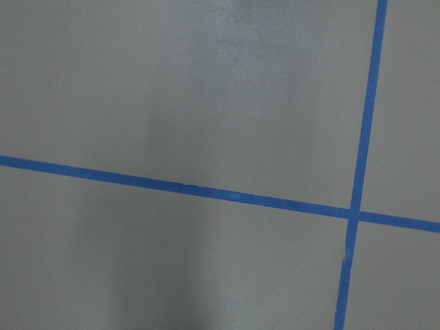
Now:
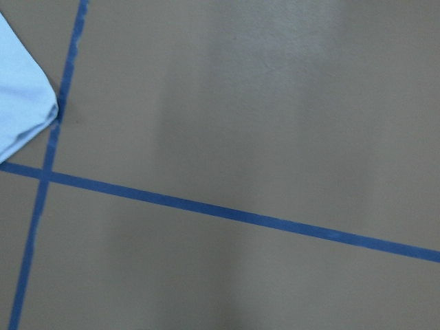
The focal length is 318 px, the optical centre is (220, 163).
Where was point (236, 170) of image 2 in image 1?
[150, 142]
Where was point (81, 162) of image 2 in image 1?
out of view
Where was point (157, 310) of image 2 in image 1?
[79, 278]
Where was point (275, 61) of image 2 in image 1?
[184, 37]
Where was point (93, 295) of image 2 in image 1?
[16, 268]
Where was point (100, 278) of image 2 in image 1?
[22, 251]
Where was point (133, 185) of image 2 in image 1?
[51, 160]
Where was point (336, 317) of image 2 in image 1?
[248, 274]
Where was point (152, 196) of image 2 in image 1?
[70, 170]
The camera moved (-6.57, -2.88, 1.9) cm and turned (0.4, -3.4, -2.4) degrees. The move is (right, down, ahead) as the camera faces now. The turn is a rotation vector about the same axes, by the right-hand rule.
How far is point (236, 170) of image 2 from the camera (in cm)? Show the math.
Same point in image 1: (150, 142)
Lens distortion: small
With the camera's turn undone = (150, 142) rotated by (-0.4, 3.4, 2.4) degrees = (170, 142)
Disparity in x = 170 - 236 = -66 px
Pixels from centre = 170 - 220 = -50 px
Depth = (focal length × move right - pixels from centre × move ahead) / disparity = (318 × (-6.57) - (-50) × 1.9) / (-66) = (-2089.26 - (-95)) / (-66) = -1994.26 / (-66) = 30.2 cm
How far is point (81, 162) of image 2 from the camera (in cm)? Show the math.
Same point in image 1: out of view, so can't triangulate
Depth ≈ 31.3 cm
